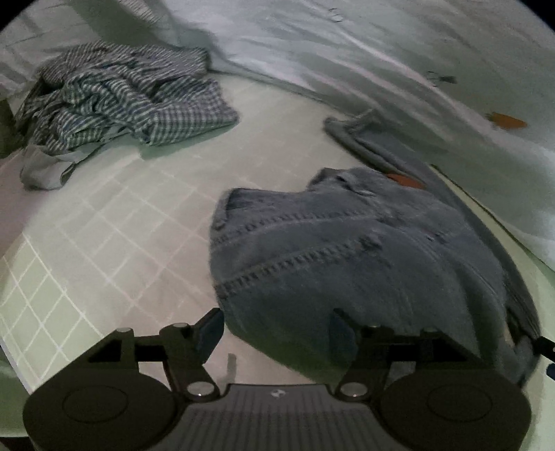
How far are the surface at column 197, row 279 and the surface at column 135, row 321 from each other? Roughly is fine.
Roughly 7 centimetres.
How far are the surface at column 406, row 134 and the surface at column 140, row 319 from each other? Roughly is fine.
Roughly 47 centimetres.
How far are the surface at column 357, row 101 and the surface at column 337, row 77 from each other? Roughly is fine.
Roughly 6 centimetres.
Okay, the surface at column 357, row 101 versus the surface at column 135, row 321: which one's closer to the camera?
The surface at column 135, row 321.
